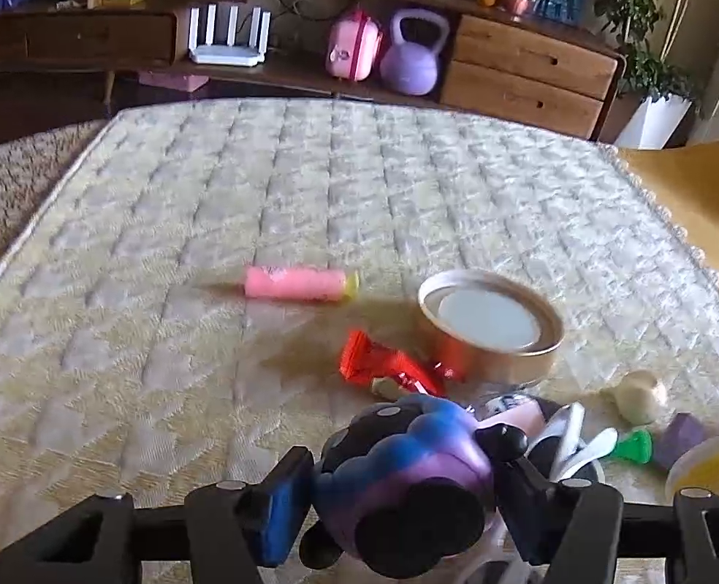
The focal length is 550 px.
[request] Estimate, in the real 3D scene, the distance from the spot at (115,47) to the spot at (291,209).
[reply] About 61.7 inches.
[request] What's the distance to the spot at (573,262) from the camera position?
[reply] That's 14.5 inches.
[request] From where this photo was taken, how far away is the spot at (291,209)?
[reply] That's 14.1 inches.
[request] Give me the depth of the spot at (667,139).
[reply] 63.2 inches or so.
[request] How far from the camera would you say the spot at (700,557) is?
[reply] 2.5 inches or so.
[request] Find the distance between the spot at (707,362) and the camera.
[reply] The depth is 12.0 inches.
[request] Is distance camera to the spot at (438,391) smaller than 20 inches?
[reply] yes
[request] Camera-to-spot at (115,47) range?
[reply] I'd estimate 59.8 inches.
